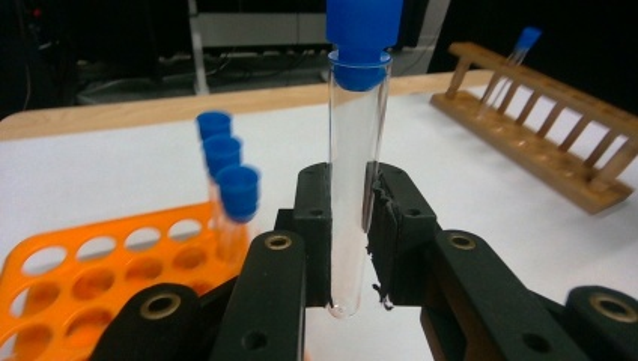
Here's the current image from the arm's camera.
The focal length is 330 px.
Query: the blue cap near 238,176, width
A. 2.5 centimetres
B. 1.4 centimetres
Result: B
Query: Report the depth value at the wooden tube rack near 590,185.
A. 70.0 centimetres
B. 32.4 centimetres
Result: B
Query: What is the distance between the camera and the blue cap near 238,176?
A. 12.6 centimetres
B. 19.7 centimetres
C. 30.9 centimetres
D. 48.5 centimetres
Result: A
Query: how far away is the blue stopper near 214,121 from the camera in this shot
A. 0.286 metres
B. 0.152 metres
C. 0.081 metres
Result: B
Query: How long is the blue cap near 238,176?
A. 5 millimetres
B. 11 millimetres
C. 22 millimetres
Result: C
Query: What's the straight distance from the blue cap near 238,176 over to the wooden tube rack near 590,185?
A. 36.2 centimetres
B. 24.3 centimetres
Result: A
